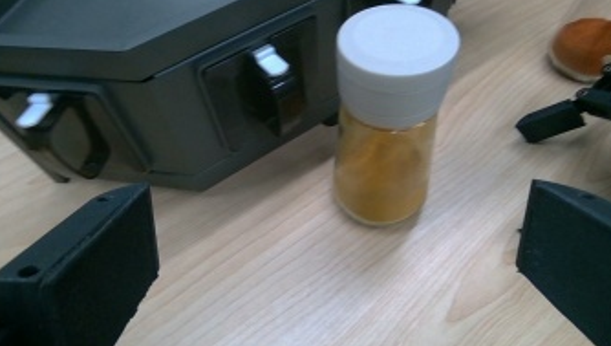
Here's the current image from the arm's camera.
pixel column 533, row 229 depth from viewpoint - 0.094 m
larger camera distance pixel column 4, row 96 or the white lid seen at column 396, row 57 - pixel column 4, row 96
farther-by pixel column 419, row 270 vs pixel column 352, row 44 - 0.083 m
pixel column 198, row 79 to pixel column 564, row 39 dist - 0.310 m
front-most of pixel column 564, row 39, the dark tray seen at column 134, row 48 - the dark tray seen at column 134, row 48
